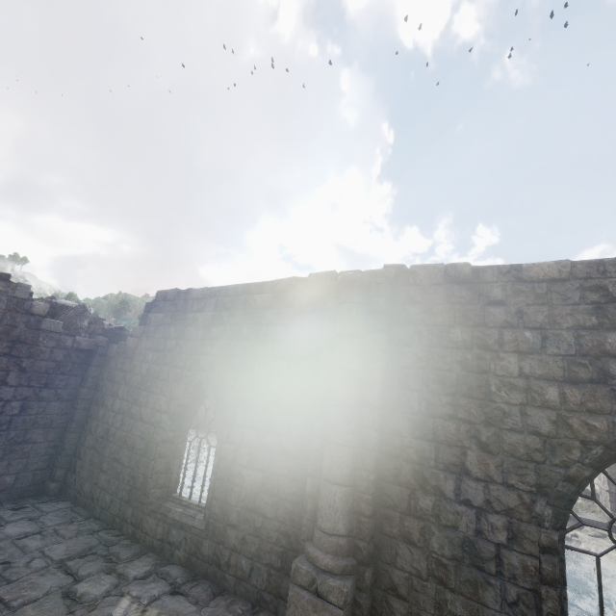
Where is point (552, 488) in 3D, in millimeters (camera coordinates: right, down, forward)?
(3579, 2637, 4500)

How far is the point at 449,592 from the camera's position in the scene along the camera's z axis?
15.6 ft

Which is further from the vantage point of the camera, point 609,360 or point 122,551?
point 122,551

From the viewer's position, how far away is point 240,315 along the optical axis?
27.1ft

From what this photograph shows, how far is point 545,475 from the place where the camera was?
180 inches

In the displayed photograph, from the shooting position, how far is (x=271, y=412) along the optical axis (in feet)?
23.2

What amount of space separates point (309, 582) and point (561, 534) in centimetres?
390

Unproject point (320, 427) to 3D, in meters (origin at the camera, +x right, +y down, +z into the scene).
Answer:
(0.24, 2.37, 6.09)

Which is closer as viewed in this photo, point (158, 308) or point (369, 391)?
point (369, 391)

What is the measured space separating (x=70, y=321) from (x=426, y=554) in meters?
14.6

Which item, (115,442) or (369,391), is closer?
(369,391)

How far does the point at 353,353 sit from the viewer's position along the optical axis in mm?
5930

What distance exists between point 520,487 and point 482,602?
1.73 meters

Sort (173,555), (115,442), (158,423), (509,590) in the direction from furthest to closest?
(115,442)
(158,423)
(173,555)
(509,590)

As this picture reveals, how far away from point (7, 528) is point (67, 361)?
4.57 metres

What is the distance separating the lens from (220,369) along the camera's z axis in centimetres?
807

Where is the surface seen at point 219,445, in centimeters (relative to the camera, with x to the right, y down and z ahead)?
(-212, 331, 743)

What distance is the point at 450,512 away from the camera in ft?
16.4

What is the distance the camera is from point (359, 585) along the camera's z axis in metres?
5.08

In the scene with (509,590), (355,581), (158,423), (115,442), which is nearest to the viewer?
(509,590)

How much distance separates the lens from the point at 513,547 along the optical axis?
4.53 meters

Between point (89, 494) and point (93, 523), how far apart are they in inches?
39.0

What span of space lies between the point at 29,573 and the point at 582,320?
1145 cm
